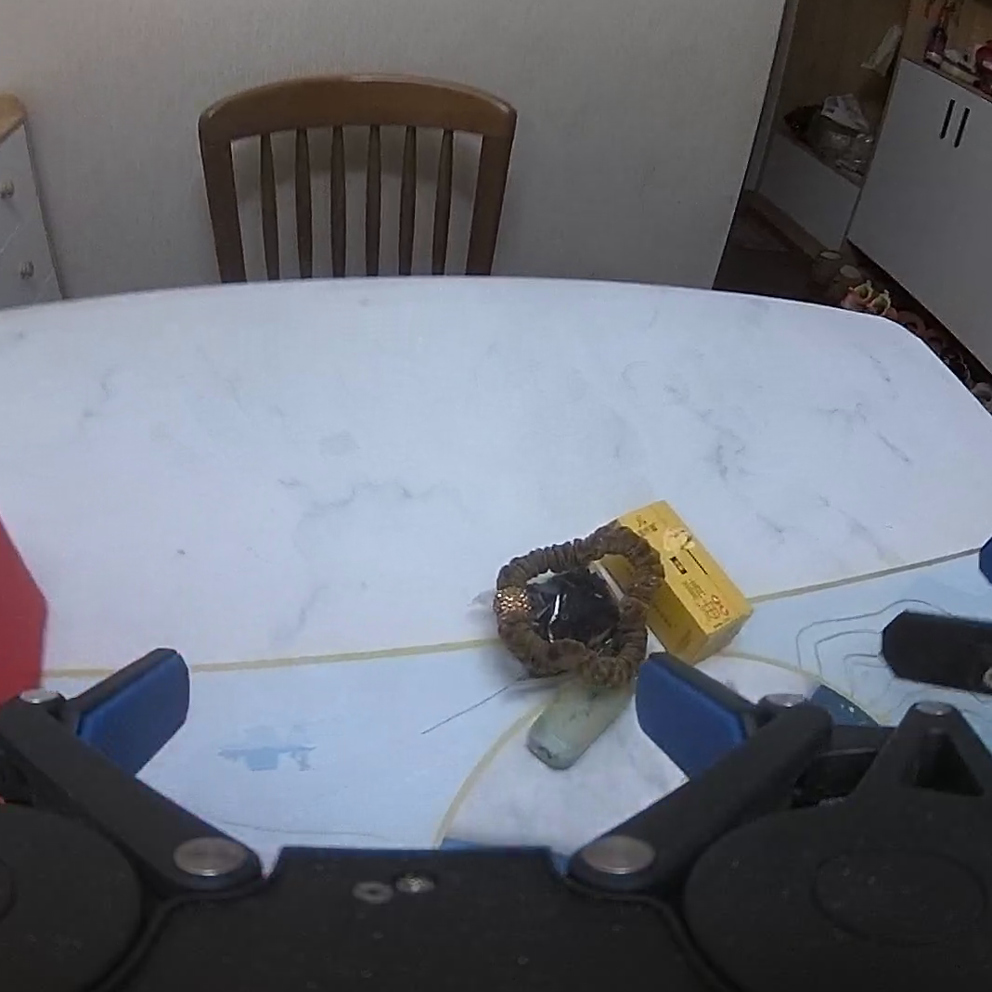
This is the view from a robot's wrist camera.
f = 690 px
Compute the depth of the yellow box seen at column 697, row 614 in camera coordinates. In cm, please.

The camera is 26.8 centimetres from the yellow box seen at column 697, row 614.

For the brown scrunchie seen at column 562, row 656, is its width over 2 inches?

Yes

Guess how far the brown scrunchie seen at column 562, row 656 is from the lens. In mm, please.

Looks like 249 millimetres.

